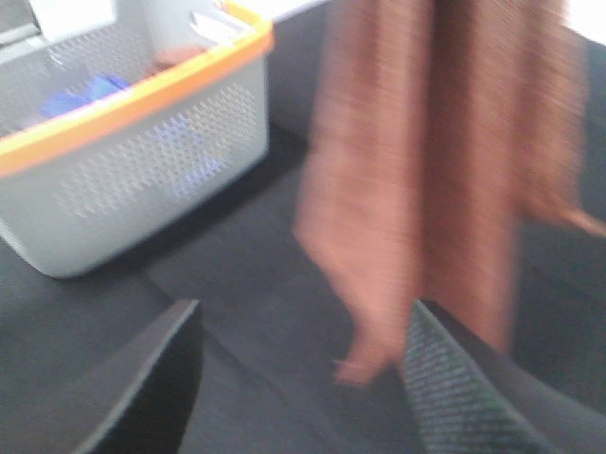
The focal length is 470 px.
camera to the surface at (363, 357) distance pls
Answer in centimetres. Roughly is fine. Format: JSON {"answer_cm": 46}
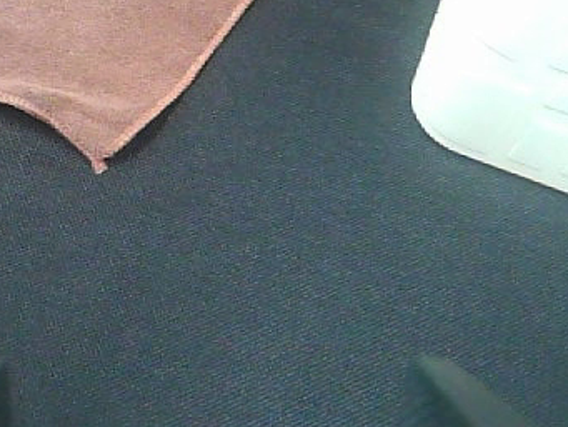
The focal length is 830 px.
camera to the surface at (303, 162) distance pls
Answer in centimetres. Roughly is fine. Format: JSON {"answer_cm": 41}
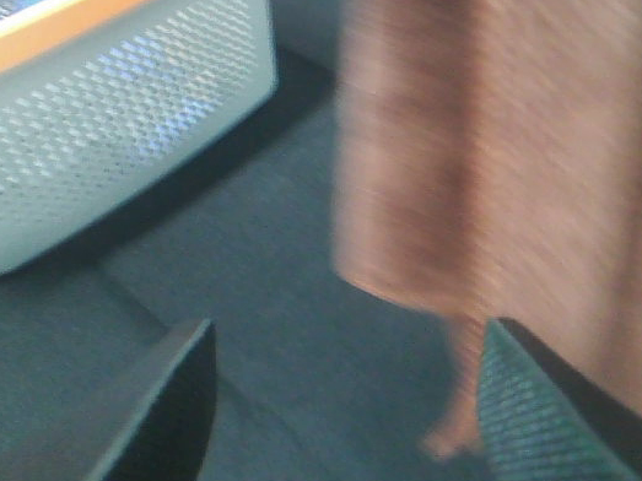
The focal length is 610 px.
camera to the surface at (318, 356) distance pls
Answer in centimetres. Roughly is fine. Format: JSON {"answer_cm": 44}
